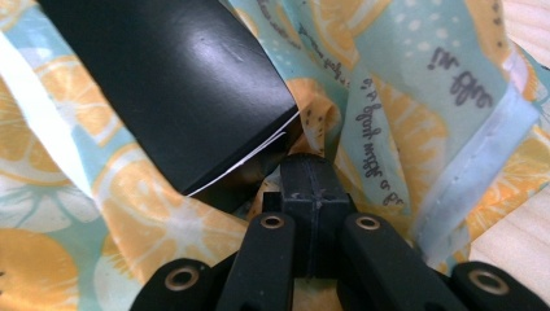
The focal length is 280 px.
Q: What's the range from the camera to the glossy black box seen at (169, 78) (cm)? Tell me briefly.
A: Depth: 11.1 centimeters.
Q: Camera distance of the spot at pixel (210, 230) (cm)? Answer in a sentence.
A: That's 8.4 centimeters.
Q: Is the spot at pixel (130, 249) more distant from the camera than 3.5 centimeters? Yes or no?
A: yes
